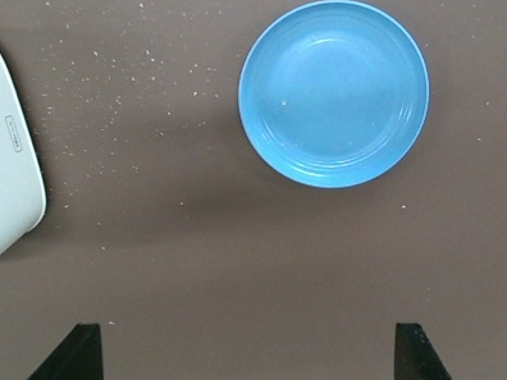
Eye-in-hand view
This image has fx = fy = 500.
1. The blue plate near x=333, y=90, left or right of the fingertips, and how much? Round it.
Right by 0.06 m.
2. what is distance of the blue plate to the camera
Round it.
Roughly 0.53 m.
3. Compute the up-down displacement of the blue plate from the gripper's pointing axis in the end effector's frame. Round it.
Up by 0.09 m.
